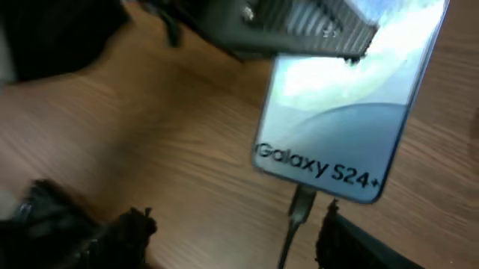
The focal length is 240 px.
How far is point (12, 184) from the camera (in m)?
0.460
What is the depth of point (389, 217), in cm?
30.3
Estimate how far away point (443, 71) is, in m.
0.311
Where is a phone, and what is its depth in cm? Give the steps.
Pixel: (340, 101)
Opposite edges: (277, 59), (412, 106)
Size in the image = sqrt((412 - 277)^2 + (106 - 59)^2) = 143 px
Real size: about 7.3 cm
Depth = focal length * real size / size in the image = 240 * 7.3 / 143 = 12.3 cm
